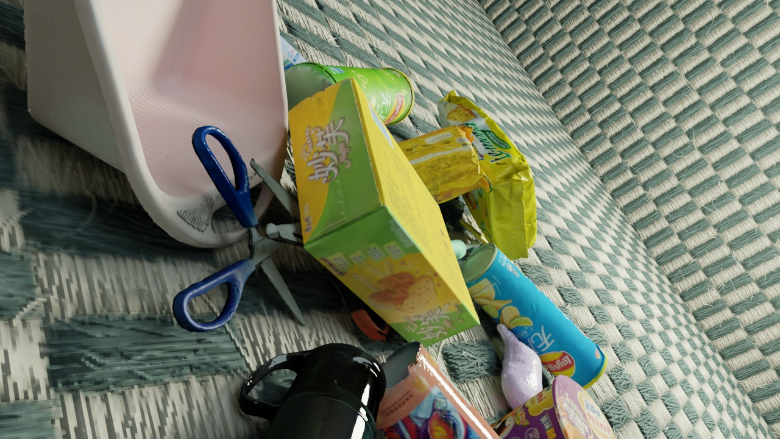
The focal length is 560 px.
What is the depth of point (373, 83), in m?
0.575
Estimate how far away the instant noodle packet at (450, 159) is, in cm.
69.6
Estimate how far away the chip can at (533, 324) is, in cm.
70.2
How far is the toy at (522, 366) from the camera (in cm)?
64.0
